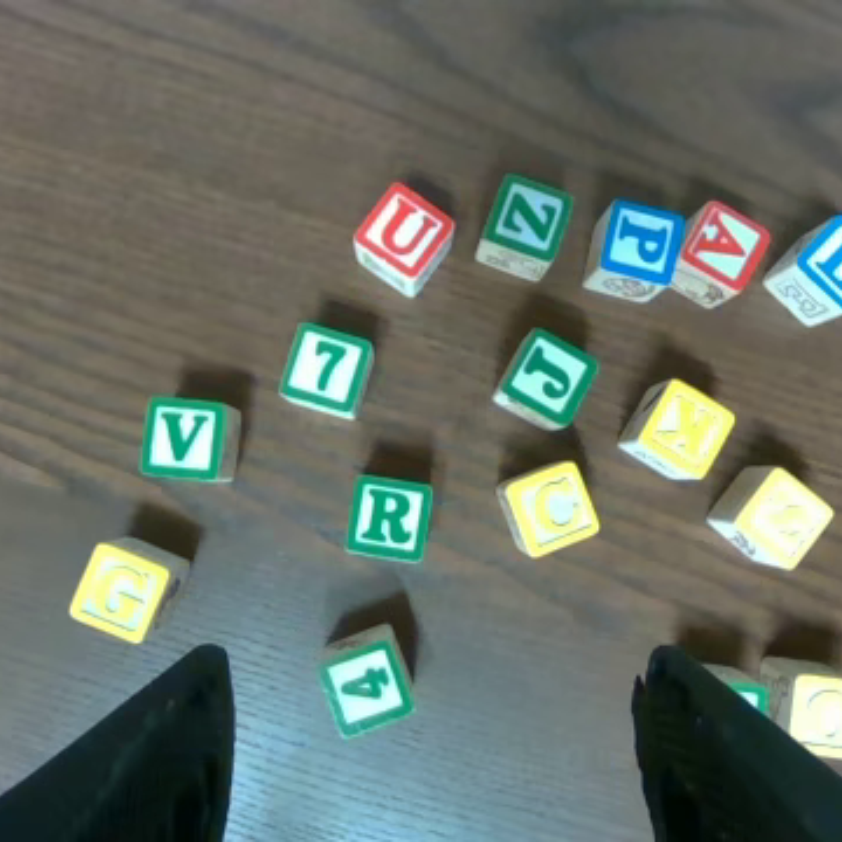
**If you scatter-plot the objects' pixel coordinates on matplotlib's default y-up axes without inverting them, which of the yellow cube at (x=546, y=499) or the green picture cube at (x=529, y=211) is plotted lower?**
The green picture cube

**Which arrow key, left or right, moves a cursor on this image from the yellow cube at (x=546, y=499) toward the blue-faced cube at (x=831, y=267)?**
Right

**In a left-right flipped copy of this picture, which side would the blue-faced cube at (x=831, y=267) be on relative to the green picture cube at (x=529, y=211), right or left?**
Left

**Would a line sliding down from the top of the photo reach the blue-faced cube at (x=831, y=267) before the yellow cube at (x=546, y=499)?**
Yes

